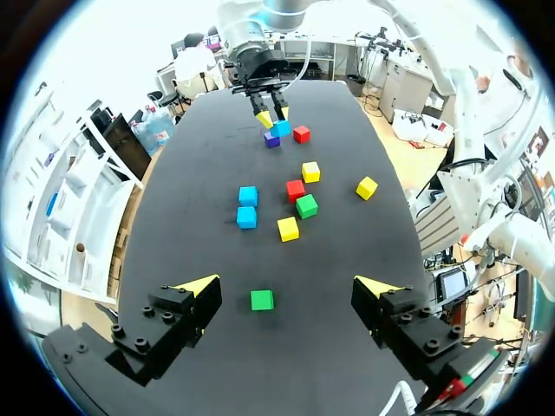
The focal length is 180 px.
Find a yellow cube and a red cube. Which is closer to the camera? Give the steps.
Yellow cube: pixel (288, 227), depth ≈ 31.1 cm
Red cube: pixel (296, 188), depth ≈ 34.6 cm
Depths: 31.1 < 34.6
Closer to the camera: yellow cube
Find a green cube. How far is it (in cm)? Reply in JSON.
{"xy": [307, 207], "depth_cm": 32.6}
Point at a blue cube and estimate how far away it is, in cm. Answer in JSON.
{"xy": [245, 212], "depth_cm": 32.9}
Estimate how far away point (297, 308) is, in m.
0.27
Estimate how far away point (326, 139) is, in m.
0.45
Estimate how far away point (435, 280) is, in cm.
64.2
